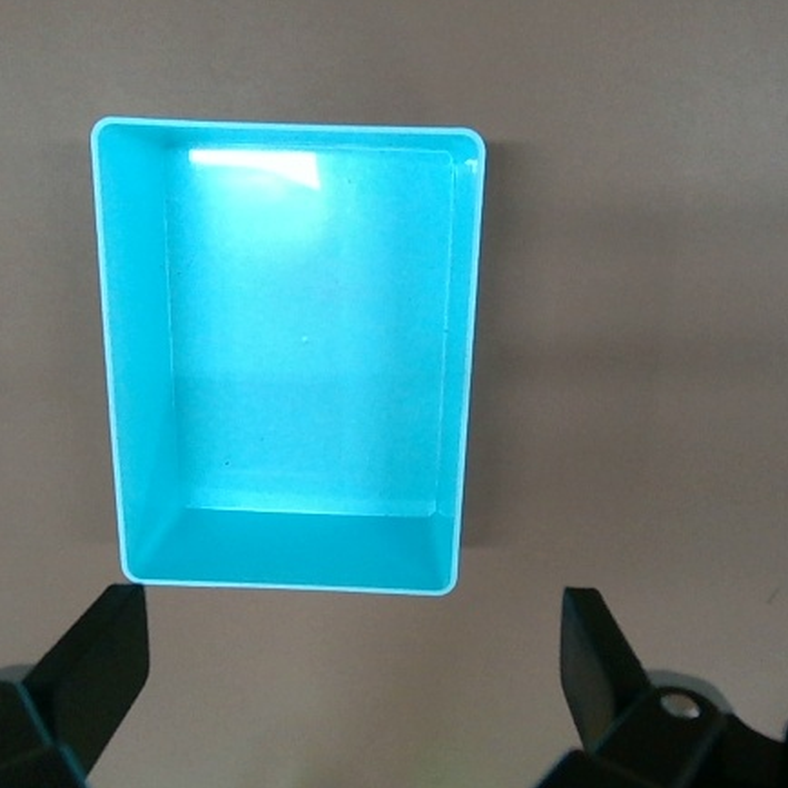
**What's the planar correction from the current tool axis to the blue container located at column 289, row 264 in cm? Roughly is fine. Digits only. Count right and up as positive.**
(-7, 10)

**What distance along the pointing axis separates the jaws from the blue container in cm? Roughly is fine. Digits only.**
40

